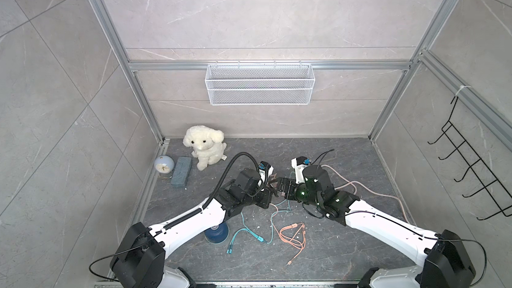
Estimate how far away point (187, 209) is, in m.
0.964
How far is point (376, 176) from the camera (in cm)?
107.5
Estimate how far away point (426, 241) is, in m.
0.443
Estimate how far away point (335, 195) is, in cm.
62.3
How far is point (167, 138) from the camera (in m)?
1.264
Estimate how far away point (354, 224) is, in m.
0.552
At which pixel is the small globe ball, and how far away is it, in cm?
(164, 164), 102.2 cm
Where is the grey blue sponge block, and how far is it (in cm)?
(183, 166), 106.7 cm
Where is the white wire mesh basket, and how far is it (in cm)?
(229, 88), 95.6 cm
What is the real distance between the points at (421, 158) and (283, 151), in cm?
60.0
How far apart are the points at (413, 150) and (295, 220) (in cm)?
60.4
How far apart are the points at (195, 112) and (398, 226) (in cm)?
97.5
